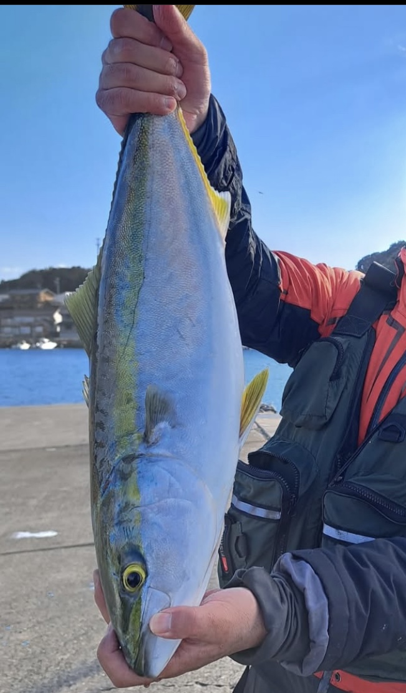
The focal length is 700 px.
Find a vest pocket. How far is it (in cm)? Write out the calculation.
Pixel: (263, 506)
Opposite edges: (221, 586), (292, 443)
Apparent size = √((292 − 221)² + (586 − 443)²) = 160 px
Physical size ≈ 17.0 cm
Depth = focal length × physical size / apparent size = 700 × 17.0 / 160 = 74.4 cm
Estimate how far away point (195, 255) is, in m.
0.651
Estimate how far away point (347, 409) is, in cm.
72.6
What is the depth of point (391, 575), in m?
0.590
